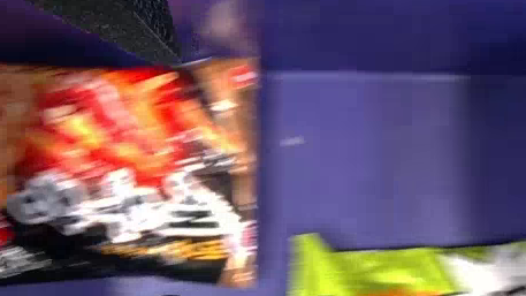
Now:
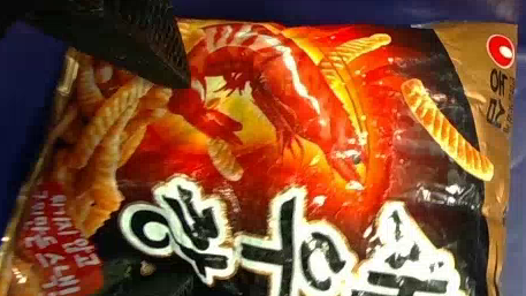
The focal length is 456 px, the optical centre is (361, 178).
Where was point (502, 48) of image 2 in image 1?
[248, 74]
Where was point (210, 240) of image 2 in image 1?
[78, 200]
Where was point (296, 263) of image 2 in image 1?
[132, 207]
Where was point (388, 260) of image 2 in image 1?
[185, 201]
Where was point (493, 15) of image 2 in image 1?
[245, 53]
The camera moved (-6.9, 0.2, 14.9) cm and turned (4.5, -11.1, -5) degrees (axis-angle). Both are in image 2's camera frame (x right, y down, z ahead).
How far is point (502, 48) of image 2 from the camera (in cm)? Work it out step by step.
Match in image 1: (248, 74)
Lens distortion: small
Corrected for the turn = (248, 74) rotated by (-4.5, 11.1, 5) degrees = (347, 108)
Disparity in x = 347 − 502 = -155 px
Pixels from centre = 347 − 361 = -14 px
Depth = (focal length × move right − pixels from centre × move ahead) ÷ disparity = (456 × (-6.9) − (-14) × 14.9) ÷ (-155) = (-3146.4 − (-208.6)) ÷ (-155) = -2937.8 ÷ (-155) = 19.0 cm
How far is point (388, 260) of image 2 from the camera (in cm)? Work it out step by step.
Match in image 1: (185, 201)
Lens distortion: small
Corrected for the turn = (185, 201) rotated by (-4.5, 11.1, 5) degrees = (277, 224)
Disparity in x = 277 − 388 = -111 px
Pixels from centre = 277 − 361 = -84 px
Depth = (focal length × move right − pixels from centre × move ahead) ÷ disparity = (456 × (-6.9) − (-84) × 14.9) ÷ (-111) = (-3146.4 − (-1251.6)) ÷ (-111) = -1894.8 ÷ (-111) = 17.1 cm
